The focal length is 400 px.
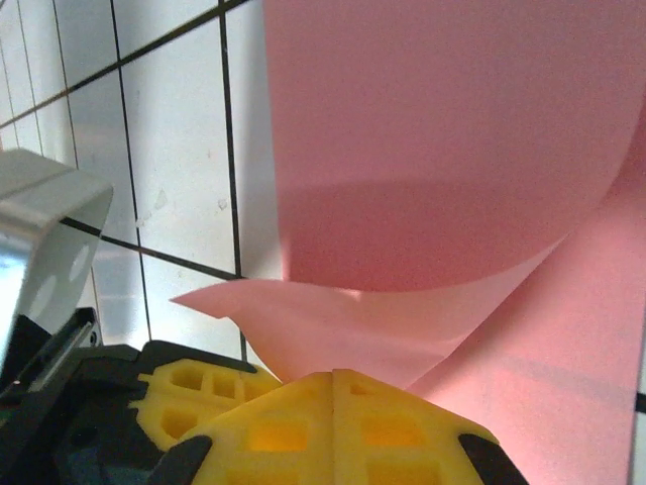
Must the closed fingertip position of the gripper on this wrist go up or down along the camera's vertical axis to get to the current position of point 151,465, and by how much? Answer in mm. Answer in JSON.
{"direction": "down", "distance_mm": 17}

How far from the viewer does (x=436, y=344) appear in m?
0.100

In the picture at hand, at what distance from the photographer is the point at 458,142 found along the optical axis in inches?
3.50

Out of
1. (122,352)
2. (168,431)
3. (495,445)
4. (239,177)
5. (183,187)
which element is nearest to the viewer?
(495,445)

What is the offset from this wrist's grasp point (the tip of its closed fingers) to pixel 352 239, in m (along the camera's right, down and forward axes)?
(0.007, -0.036, 0.022)

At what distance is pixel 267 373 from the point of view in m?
0.142

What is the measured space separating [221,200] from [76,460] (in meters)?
0.097

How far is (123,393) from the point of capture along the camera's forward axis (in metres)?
0.114

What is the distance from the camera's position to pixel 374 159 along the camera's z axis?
0.106 metres

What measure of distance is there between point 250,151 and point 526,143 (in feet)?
0.303

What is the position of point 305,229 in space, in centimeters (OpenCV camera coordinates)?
(-0.6, -0.5, 12.8)

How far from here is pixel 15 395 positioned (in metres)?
0.112

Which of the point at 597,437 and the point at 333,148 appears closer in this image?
the point at 597,437

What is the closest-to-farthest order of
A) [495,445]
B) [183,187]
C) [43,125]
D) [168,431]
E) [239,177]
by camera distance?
1. [495,445]
2. [168,431]
3. [239,177]
4. [183,187]
5. [43,125]

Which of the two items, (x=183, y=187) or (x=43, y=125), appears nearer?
(x=183, y=187)

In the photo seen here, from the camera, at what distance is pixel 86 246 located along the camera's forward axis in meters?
0.115

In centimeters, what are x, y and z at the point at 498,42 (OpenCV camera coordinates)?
(3.5, -4.1, 8.0)

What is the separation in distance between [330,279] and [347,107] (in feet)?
0.166

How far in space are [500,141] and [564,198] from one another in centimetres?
1.7

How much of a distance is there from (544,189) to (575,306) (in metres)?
0.024

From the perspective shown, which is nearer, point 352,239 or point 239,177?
point 352,239

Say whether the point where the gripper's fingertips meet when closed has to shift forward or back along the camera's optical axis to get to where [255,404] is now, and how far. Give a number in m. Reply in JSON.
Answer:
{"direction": "back", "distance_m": 0.019}

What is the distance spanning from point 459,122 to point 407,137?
0.045 ft

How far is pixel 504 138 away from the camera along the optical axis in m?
0.082

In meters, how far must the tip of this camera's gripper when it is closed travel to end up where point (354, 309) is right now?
0.029

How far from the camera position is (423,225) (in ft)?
0.323

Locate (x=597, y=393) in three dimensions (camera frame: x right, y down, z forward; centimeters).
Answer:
(5.4, 2.9, 7.8)
